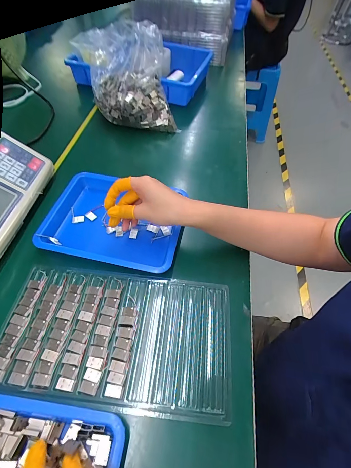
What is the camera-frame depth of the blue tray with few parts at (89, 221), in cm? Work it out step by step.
Edges: (50, 208), (179, 237)
True size across the view ≈ 22.2 cm
Apparent size = √((179 − 50)² + (237 − 208)²) = 132 px
Focal length ≈ 250 px
Distance from the camera = focal length × true size ÷ apparent size = 250 × 22.2 ÷ 132 = 42.0 cm
